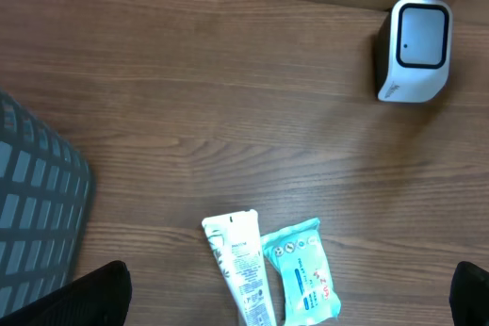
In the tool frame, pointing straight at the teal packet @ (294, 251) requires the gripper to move down.
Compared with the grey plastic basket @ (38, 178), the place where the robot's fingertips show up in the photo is lower.
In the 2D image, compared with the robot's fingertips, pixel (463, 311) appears lower.
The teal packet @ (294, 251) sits 300 mm from the gripper's fingertips.
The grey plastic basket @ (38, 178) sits 277 mm from the gripper's fingertips.
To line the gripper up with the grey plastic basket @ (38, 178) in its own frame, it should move 218 mm left and 51 mm down.
